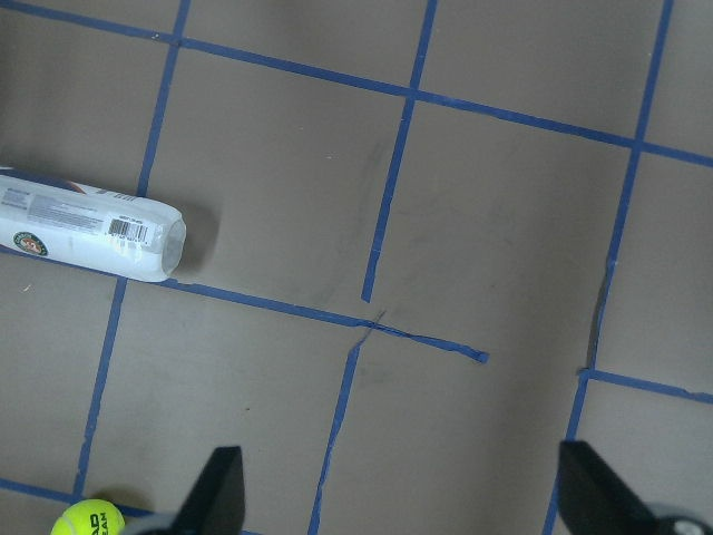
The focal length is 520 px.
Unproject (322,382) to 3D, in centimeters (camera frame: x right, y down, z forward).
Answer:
(-3.6, 11.6, 52.8)

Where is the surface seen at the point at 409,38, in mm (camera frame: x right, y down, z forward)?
(52, -234, 523)

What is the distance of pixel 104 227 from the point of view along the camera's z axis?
0.45 metres

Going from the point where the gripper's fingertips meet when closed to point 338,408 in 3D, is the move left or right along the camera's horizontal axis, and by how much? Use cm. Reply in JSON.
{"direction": "left", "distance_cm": 3.3}

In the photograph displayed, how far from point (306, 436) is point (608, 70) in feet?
1.59

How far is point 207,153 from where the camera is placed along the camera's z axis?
1.712ft

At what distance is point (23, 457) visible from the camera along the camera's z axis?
523mm

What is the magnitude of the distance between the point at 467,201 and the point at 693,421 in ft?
1.08

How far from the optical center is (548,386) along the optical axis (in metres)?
0.53

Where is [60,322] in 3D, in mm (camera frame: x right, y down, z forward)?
(-301, 54, 522)

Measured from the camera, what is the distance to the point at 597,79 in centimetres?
52.7

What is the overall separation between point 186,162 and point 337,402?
0.29 meters

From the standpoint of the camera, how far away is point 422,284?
0.53 metres

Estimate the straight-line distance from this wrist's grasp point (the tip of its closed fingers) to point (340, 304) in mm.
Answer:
368

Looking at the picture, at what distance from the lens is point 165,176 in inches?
20.55

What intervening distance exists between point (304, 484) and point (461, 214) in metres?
0.32

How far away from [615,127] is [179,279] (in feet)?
1.54

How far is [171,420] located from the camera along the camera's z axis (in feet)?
1.72

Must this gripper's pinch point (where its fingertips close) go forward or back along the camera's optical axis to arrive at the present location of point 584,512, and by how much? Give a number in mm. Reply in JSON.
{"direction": "back", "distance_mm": 32}

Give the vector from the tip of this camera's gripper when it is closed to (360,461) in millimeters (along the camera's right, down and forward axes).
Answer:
(-10, 139, 369)

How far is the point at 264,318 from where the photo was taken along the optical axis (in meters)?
0.53

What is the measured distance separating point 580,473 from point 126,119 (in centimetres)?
52.6
